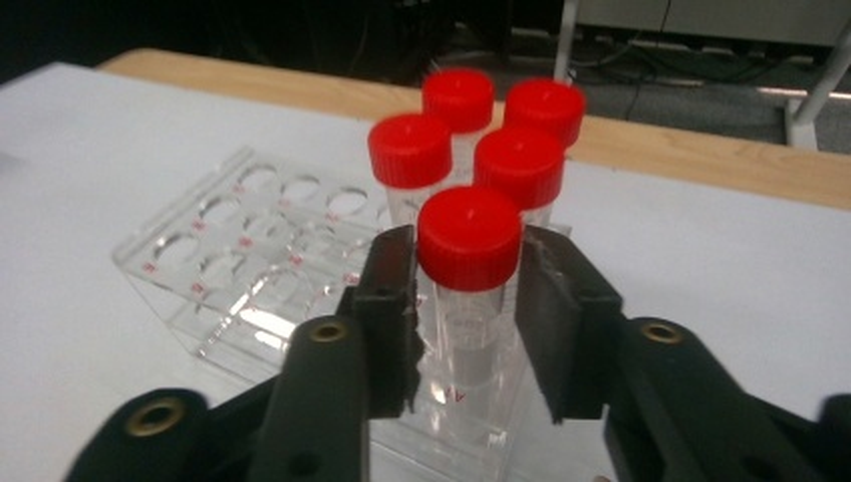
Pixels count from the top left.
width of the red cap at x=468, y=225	2 centimeters
